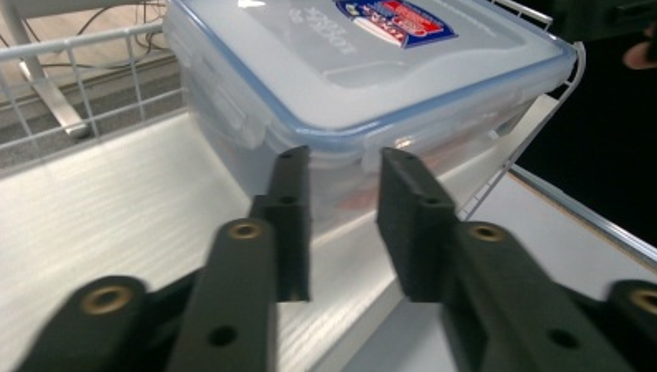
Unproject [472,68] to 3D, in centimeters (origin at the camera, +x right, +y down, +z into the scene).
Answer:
(7.5, -6.1, 18.8)

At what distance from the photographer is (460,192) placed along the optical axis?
0.210m

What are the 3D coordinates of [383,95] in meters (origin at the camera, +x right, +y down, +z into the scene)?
(0.024, -0.040, 0.160)

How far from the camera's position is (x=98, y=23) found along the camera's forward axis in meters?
1.856

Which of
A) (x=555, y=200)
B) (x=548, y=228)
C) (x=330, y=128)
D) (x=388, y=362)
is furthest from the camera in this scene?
(x=555, y=200)

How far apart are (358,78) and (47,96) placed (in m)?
1.654

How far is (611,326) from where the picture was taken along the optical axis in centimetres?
6.2

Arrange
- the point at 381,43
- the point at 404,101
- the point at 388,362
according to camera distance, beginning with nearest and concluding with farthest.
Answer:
the point at 404,101 < the point at 381,43 < the point at 388,362

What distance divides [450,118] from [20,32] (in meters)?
1.665

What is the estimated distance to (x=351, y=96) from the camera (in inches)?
6.12

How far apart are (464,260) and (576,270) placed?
49.1 centimetres

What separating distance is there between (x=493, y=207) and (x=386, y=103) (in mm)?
412

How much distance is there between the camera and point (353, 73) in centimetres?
16.9

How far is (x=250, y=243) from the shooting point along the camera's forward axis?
0.221ft

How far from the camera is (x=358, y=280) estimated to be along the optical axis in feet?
0.518

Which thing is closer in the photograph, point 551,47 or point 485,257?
point 485,257

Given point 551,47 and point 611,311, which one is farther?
point 551,47

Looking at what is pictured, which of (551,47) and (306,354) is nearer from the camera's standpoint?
(306,354)

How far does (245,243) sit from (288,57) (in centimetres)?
12.6

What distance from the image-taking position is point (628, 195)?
78.5cm

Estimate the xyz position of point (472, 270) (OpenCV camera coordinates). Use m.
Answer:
(0.027, 0.016, 0.069)

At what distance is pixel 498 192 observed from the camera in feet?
1.734

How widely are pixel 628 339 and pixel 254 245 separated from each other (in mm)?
64
